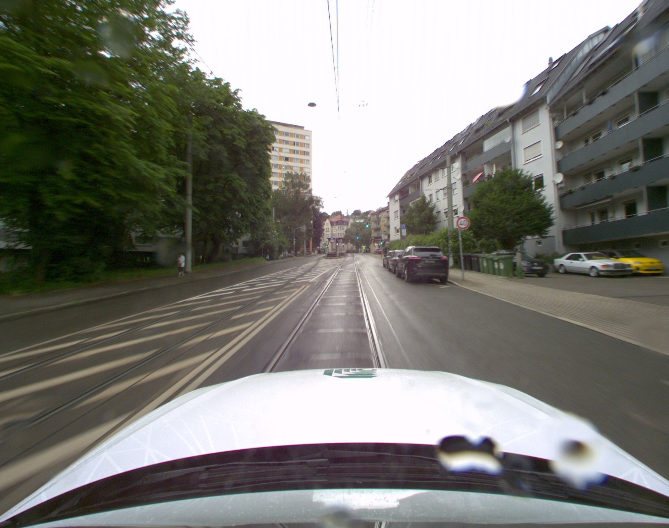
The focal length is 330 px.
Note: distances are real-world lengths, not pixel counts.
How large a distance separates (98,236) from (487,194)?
2380 cm

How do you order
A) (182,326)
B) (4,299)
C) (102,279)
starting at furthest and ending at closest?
(102,279), (4,299), (182,326)

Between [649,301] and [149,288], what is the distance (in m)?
17.7

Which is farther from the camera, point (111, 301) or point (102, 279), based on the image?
point (102, 279)

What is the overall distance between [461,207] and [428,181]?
34.1 feet

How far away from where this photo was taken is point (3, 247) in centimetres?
4117

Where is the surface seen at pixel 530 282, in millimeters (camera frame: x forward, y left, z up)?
(13399, -8242, -751)

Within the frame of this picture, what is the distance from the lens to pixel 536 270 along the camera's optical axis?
16643mm

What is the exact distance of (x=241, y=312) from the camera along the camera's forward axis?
8.50 metres

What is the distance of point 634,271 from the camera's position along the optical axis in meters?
16.7

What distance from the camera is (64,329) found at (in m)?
7.44

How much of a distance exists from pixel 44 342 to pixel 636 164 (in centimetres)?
2630

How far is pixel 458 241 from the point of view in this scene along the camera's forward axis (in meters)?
22.1

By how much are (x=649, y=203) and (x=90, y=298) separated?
27168 mm

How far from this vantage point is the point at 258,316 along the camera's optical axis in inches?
306

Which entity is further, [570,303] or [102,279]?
[102,279]

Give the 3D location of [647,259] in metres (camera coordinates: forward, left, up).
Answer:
(17.36, -17.30, 0.26)

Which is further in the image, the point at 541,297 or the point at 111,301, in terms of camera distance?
the point at 111,301

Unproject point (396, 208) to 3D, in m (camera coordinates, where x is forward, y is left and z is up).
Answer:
(56.62, -11.01, 9.81)

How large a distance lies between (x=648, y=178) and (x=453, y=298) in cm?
1621

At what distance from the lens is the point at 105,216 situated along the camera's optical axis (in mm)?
14909

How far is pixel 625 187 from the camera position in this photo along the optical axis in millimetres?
18674

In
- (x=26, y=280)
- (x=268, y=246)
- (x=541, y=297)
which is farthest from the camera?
(x=268, y=246)
